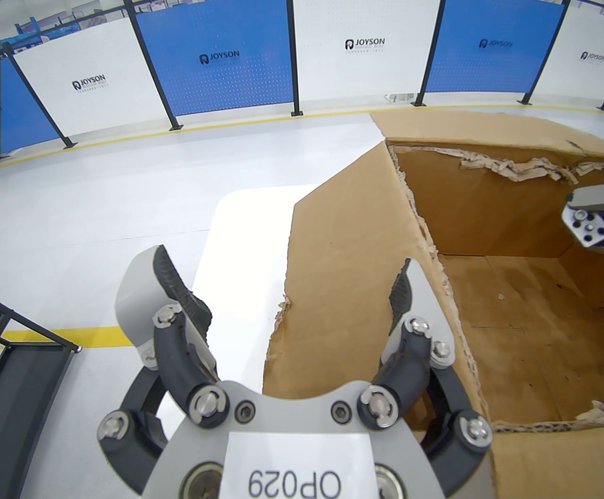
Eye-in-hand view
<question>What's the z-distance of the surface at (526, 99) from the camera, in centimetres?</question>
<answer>~258.8 centimetres</answer>
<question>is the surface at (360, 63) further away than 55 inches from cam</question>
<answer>yes</answer>
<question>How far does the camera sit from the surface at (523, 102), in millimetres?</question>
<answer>~2643 millimetres</answer>
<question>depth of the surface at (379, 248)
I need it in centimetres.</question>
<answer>~14.1 centimetres</answer>
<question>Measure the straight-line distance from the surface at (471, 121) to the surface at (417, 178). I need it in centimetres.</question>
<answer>~11.2 centimetres</answer>
